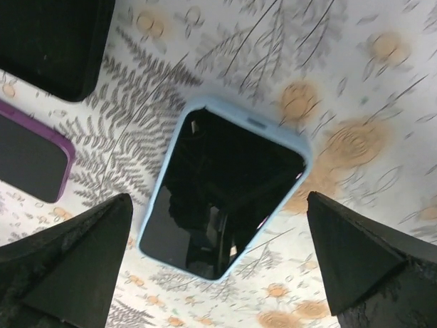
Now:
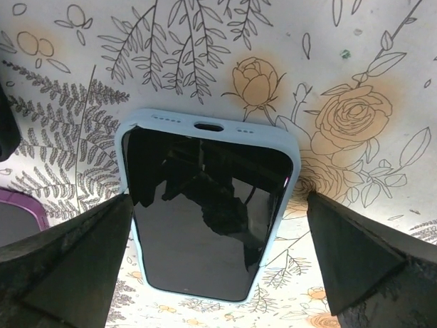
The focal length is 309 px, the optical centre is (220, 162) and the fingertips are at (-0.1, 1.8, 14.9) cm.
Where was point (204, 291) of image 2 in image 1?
[186, 265]
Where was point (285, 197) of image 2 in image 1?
[289, 193]
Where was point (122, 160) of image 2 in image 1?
[178, 133]
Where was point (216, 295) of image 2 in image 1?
[195, 271]
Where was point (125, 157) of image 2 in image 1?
[181, 130]
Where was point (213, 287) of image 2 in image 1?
[195, 263]
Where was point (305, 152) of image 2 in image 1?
[313, 162]
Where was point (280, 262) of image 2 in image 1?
[257, 253]
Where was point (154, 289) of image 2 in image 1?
[140, 253]
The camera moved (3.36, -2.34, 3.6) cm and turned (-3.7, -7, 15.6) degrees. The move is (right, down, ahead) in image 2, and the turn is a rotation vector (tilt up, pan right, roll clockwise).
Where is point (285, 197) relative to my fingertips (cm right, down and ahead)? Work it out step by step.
Match in image 1: (289, 193)
Lens distortion: small
Without the rotation = (289, 193) rotated by (3.7, 7, -15.6) degrees = (333, 148)
Shift in y = 148 - 197 = -49 px
Pixels from centre = 148 - 162 = -14 px
Depth = (focal length * move down - pixels from centre * move ahead) / shift = (309 * (-2.34) - (-14) * 3.6) / (-49) = (-723.06 - (-50.4)) / (-49) = -672.66 / (-49) = 13.7 cm
Right of the camera = (x - centre x) * depth / focal length = (285 - 220) * 13.7 / 309 = 2.9 cm
Down from the camera = (y - centre y) * depth / focal length = (197 - 162) * 13.7 / 309 = 1.6 cm
From the fingertips = (right, down, depth) - fingertips = (2.9, 1.6, 13.7) - (-0.1, 1.8, 14.9) = (3.0, -0.2, -1.2) cm
Between the fingers? maybe
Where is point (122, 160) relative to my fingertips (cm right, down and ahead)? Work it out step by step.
Match in image 1: (178, 133)
Lens distortion: small
Without the rotation = (178, 133) rotated by (3.7, 7, -15.6) degrees = (206, 121)
Shift in x = 206 - 122 = 84 px
Pixels from centre = 206 - 220 = -14 px
Depth = (focal length * move right - pixels from centre * move ahead) / shift = (309 * 3.36 - (-14) * 3.6) / 84 = (1038.24 - (-50.4)) / 84 = 1088.64 / 84 = 13.0 cm
Right of the camera = (x - centre x) * depth / focal length = (122 - 220) * 13.0 / 309 = -4.1 cm
Down from the camera = (y - centre y) * depth / focal length = (160 - 162) * 13.0 / 309 = -0.1 cm
From the fingertips = (right, down, depth) - fingertips = (-4.1, -0.1, 13.0) - (-0.1, 1.8, 14.9) = (-4.0, -1.9, -1.9) cm
Between the fingers? no
